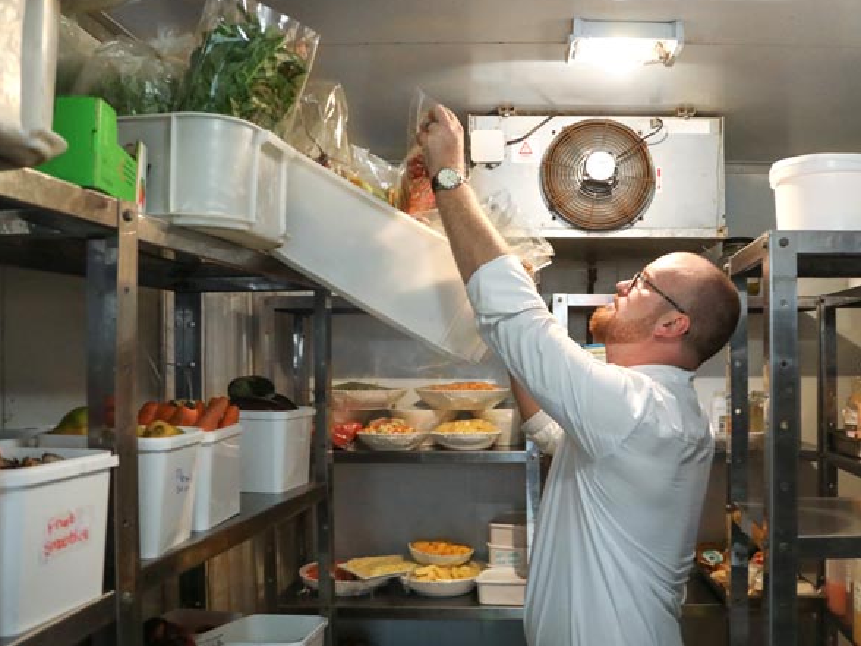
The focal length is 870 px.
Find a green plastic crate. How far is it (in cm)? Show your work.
Position in the image: (91, 148)
Endpoints: (63, 97), (123, 199)
Size in pixels = √((123 - 63)² + (199 - 97)²) = 118 px
True size ≈ 17.6 cm
Distance from the camera = focal length · true size / size in pixels = 870 · 17.6 / 118 = 129.8 cm
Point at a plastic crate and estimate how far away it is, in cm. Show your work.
Position in the image: (44, 539)
Endpoints: (8, 635), (78, 450)
Size in pixels = √((78 - 8)² + (635 - 450)²) = 198 px
True size ≈ 26.9 cm
Distance from the camera = focal length · true size / size in pixels = 870 · 26.9 / 198 = 118.2 cm
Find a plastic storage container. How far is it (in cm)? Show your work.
Position in the image: (378, 260)
Endpoints: (287, 185), (486, 349)
Size in pixels = √((486 - 287)² + (349 - 185)²) = 258 px
True size ≈ 51.8 cm
Distance from the camera = focal length · true size / size in pixels = 870 · 51.8 / 258 = 174.7 cm
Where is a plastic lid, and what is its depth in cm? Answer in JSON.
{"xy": [828, 166], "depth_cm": 174.8}
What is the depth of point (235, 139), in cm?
151.0
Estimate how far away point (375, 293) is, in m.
1.750
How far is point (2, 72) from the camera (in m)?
0.986
